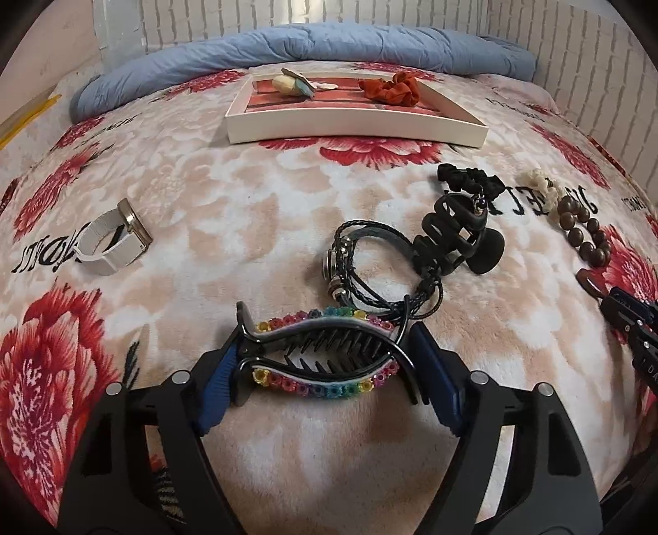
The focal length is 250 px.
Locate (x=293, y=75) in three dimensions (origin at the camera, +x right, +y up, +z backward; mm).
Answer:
(-57, 293, -318)

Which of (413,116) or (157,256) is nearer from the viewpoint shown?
(157,256)

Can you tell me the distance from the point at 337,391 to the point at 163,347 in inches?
3.75

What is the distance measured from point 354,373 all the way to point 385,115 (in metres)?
0.261

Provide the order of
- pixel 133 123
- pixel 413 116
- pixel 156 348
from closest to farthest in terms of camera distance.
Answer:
pixel 156 348 < pixel 413 116 < pixel 133 123

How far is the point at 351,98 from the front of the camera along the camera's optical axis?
1.162 ft

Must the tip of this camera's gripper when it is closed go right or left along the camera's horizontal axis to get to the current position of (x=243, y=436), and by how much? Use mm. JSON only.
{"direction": "left", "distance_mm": 36}

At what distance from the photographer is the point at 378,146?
25.0 cm

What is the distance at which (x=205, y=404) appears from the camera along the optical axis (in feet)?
0.204

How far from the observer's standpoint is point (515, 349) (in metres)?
0.104

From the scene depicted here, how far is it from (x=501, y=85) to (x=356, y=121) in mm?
879

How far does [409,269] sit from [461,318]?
4.3cm

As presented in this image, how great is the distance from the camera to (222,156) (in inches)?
9.14

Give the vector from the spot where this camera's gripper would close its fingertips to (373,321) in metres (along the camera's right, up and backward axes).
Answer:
(0.018, 0.011, 0.031)

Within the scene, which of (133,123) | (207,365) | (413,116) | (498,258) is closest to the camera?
(207,365)

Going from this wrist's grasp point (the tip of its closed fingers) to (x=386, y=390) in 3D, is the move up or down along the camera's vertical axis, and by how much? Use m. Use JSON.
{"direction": "down", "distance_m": 0.021}

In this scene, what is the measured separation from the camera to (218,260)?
15.0 cm

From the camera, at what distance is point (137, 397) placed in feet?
0.191

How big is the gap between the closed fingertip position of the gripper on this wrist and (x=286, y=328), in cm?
3.9

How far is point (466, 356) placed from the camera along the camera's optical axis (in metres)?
0.106

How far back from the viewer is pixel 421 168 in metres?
0.226

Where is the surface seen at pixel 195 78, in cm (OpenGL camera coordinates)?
(-44.4, 61.0, -59.5)

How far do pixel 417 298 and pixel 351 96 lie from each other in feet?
1.247

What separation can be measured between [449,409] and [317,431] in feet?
0.180

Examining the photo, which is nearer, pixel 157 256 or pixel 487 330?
pixel 487 330

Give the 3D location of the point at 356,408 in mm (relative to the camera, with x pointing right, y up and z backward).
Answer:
(12, -62, -94)

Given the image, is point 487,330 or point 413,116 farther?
point 413,116
